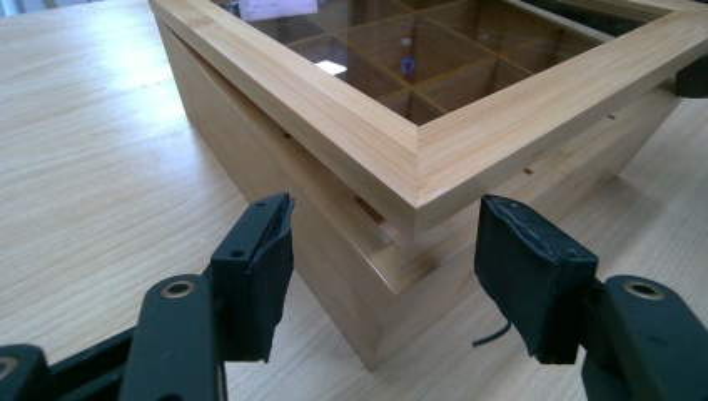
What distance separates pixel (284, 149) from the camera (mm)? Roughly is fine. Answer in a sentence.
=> Looking through the camera, pixel (284, 149) is about 142 mm away.
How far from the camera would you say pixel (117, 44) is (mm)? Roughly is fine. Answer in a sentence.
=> Pixel (117, 44) sits 342 mm from the camera.
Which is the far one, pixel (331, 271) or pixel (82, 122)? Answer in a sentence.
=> Of pixel (331, 271) and pixel (82, 122), the one with the larger depth is pixel (82, 122).
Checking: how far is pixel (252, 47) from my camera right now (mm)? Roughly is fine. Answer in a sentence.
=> The distance from the camera to pixel (252, 47) is 147 mm.
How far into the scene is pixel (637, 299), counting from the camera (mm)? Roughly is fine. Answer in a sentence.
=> Along the camera's viewing axis, pixel (637, 299) is 61 mm out.
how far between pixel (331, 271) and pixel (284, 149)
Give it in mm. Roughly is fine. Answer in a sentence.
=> Pixel (331, 271) and pixel (284, 149) are 52 mm apart.
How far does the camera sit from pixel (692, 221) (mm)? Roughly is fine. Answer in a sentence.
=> Pixel (692, 221) lies at roughly 234 mm from the camera.
